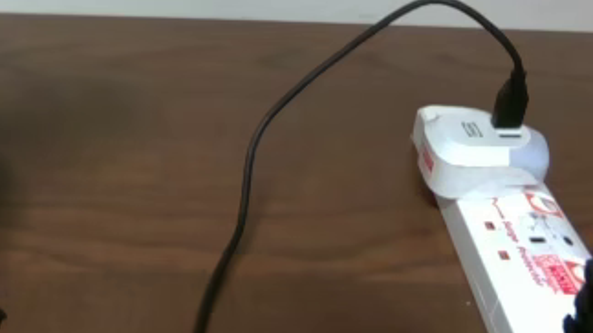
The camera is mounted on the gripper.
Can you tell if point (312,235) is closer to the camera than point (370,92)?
yes
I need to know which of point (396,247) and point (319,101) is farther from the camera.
point (319,101)
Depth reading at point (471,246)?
~13.1 inches
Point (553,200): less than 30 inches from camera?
yes
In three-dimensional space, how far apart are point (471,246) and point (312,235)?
~3.5 inches
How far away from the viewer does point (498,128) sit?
~14.0 inches
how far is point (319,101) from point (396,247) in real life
~6.8 inches
